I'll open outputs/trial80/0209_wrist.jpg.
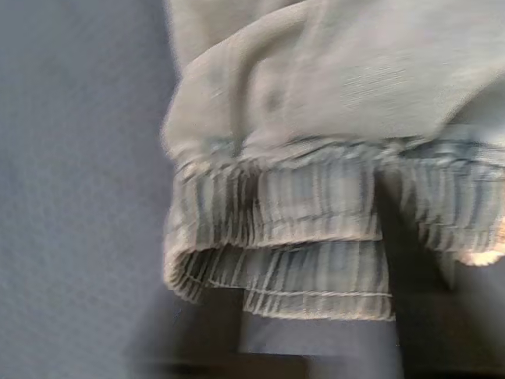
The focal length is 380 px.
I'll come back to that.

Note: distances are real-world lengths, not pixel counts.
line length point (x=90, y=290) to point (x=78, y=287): 8 mm
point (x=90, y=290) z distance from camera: 245 mm
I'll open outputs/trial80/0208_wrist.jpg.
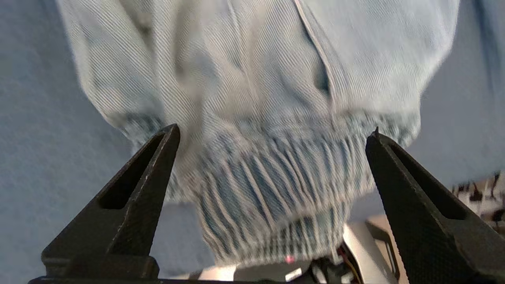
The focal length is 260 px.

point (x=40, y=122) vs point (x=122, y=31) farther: point (x=40, y=122)
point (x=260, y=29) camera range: 146 mm
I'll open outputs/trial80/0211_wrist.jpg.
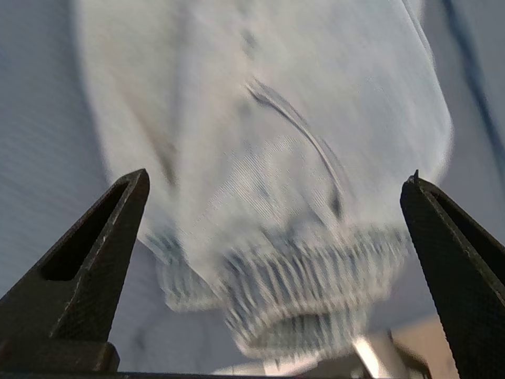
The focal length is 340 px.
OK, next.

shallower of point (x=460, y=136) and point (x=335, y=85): point (x=335, y=85)
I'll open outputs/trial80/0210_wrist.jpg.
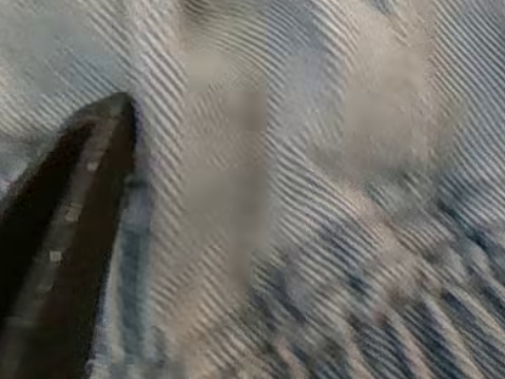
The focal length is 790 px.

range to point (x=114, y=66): 146 mm
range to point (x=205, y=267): 138 mm
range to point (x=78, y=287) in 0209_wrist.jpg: 245 mm
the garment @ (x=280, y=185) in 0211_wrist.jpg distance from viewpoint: 255 mm
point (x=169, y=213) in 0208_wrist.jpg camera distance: 193 mm
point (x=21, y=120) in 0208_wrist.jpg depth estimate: 160 mm
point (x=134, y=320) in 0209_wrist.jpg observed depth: 244 mm
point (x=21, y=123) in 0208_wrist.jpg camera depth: 160 mm
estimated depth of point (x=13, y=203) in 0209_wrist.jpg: 246 mm
